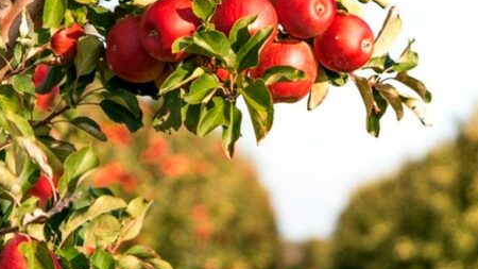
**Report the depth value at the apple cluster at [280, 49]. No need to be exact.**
Approximately 68 in.

